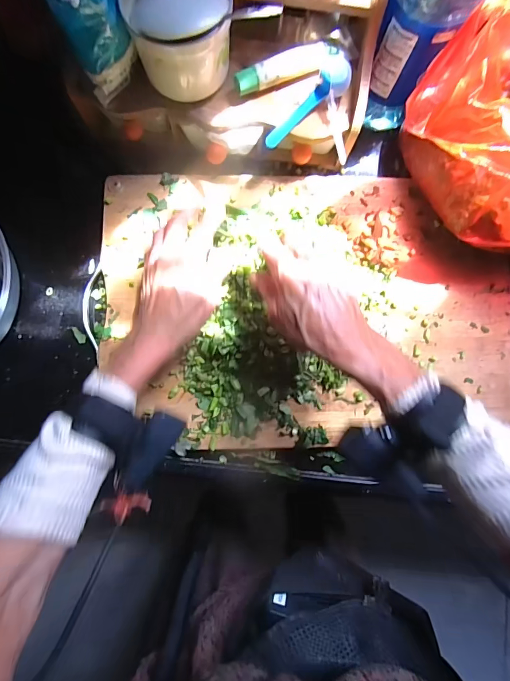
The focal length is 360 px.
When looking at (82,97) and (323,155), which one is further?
(323,155)

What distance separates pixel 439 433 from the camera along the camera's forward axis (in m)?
0.25

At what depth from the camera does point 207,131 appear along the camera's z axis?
1.340ft

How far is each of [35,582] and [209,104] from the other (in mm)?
459

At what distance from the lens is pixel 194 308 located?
0.33 m

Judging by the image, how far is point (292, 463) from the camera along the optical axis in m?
0.42

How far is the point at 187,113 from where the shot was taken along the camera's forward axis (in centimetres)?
40.3

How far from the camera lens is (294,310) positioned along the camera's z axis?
0.955 feet

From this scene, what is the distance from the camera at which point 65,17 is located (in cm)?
32.5

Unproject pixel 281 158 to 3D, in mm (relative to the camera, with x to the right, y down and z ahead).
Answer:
(33, -229, 458)

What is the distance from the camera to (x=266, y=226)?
0.42m

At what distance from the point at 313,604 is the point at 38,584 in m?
0.22

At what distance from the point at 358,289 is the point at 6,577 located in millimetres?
403

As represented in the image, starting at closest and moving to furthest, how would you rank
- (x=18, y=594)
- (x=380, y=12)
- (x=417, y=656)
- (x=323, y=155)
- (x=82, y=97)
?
(x=18, y=594) < (x=417, y=656) < (x=380, y=12) < (x=82, y=97) < (x=323, y=155)

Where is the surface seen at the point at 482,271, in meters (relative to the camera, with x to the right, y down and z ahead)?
(0.279, -0.084, 0.449)

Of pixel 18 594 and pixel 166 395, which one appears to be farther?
pixel 166 395

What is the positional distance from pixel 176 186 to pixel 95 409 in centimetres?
29.5

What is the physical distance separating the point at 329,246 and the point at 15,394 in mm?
410

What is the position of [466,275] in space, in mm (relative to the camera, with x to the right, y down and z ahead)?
(260, -79, 449)

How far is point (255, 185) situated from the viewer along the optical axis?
452mm

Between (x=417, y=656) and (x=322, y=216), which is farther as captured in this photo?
(x=322, y=216)

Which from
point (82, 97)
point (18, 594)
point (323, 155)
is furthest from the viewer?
point (323, 155)

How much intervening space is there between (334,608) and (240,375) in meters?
0.23
